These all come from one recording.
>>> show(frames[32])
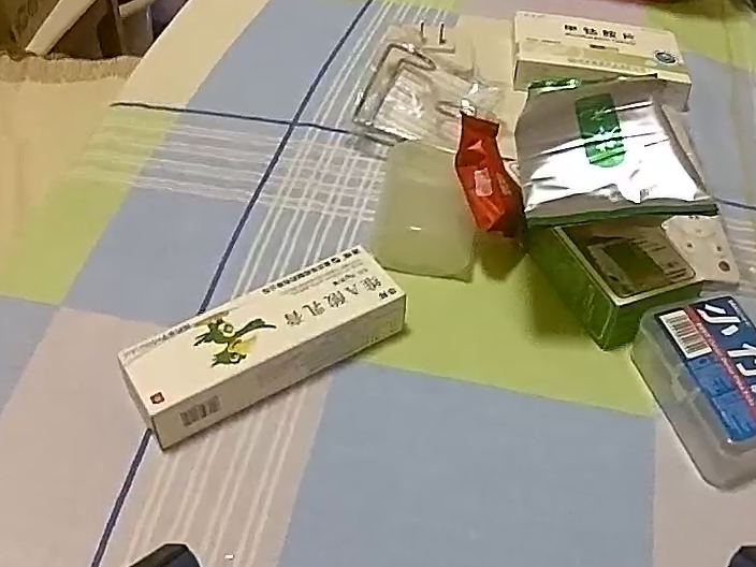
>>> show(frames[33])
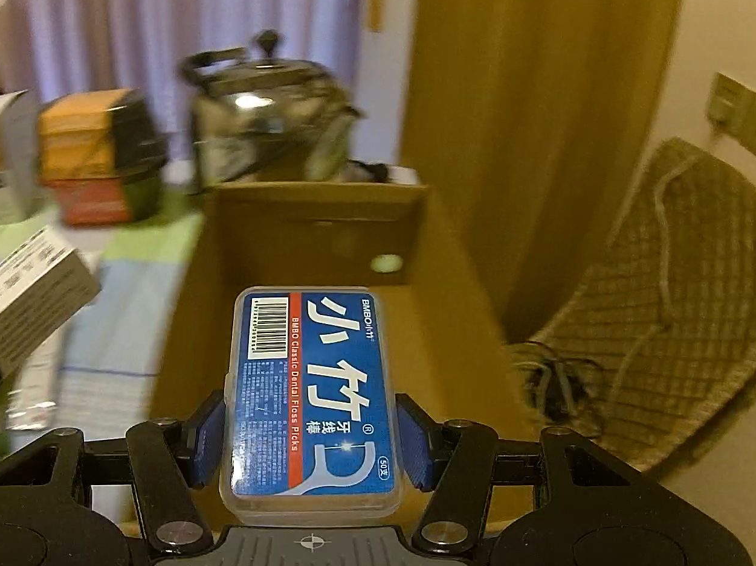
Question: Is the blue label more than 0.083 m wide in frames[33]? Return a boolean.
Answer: false

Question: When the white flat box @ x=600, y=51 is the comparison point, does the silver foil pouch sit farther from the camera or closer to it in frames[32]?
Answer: closer

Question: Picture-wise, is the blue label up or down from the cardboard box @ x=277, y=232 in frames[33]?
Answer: down

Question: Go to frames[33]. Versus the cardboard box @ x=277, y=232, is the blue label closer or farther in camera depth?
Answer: closer

